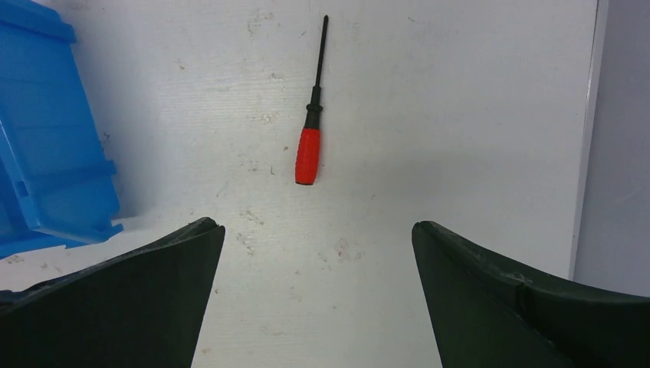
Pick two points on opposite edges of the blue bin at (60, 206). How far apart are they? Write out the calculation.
True span: about 21.0 cm
Edge pixels: (61, 21), (61, 244)
Span in the image = 244 - 21 = 223 px
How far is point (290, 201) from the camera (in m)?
0.359
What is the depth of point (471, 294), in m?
0.093
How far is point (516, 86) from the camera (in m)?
0.333
